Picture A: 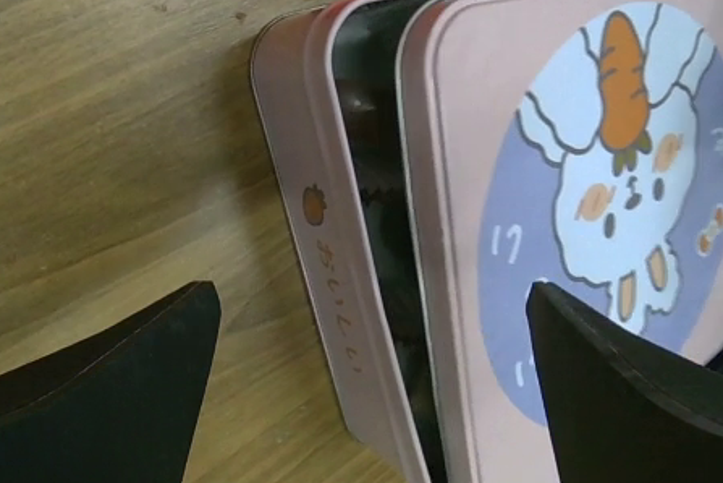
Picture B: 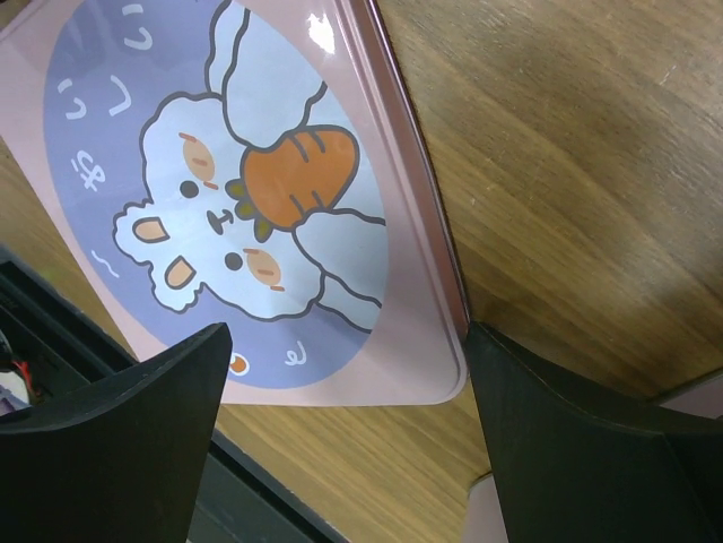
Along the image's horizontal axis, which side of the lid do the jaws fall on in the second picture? right
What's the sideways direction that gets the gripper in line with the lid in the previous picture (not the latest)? right
